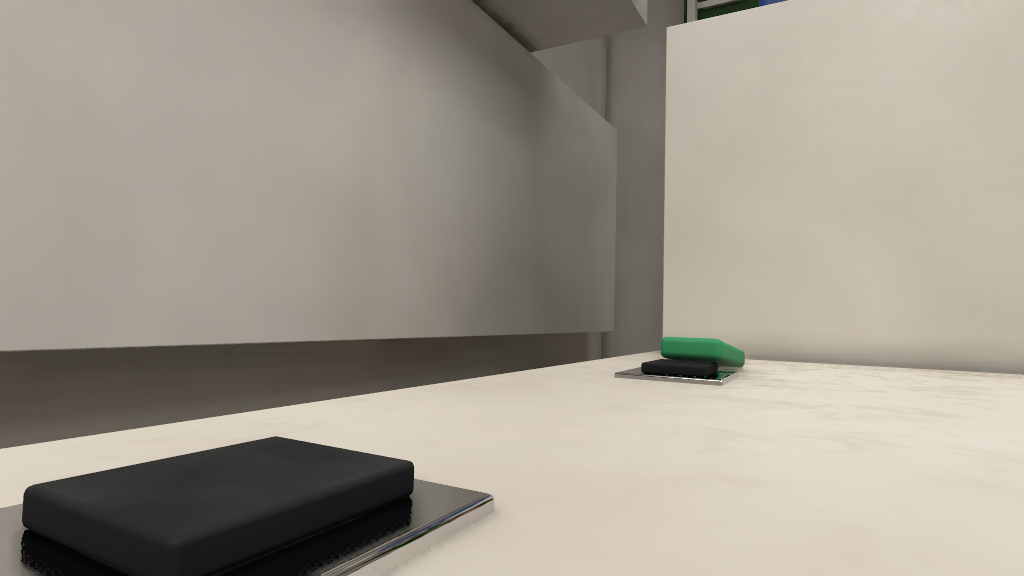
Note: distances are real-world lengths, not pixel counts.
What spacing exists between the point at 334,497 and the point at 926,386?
0.601 metres

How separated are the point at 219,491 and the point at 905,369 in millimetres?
857

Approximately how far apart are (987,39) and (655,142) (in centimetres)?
153.9

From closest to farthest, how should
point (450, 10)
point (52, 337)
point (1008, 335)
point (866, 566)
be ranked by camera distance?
point (866, 566), point (52, 337), point (1008, 335), point (450, 10)

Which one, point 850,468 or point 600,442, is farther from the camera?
point 600,442

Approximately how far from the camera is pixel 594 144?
6.297 ft

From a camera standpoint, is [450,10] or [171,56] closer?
[171,56]

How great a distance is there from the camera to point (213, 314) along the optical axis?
74.0cm

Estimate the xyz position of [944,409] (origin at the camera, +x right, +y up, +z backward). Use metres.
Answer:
(0.299, -0.084, -0.398)

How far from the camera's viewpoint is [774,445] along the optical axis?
0.267m

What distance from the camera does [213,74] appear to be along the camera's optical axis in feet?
2.429

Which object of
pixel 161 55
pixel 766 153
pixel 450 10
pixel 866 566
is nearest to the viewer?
pixel 866 566

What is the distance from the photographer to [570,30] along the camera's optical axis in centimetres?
143.2

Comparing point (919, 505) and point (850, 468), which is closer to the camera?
point (919, 505)

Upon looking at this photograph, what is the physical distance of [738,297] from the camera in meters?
0.891

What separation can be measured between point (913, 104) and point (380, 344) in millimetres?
995

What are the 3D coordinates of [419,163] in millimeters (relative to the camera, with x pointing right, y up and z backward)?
(-178, 240, -1108)

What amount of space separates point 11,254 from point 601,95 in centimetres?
211.9

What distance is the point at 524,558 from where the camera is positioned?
0.445 feet

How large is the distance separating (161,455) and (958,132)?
95.2cm

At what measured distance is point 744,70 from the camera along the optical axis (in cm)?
90.5

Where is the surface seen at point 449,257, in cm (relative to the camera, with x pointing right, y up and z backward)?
(-13.0, 6.3, -119.4)

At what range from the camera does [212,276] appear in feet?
2.424
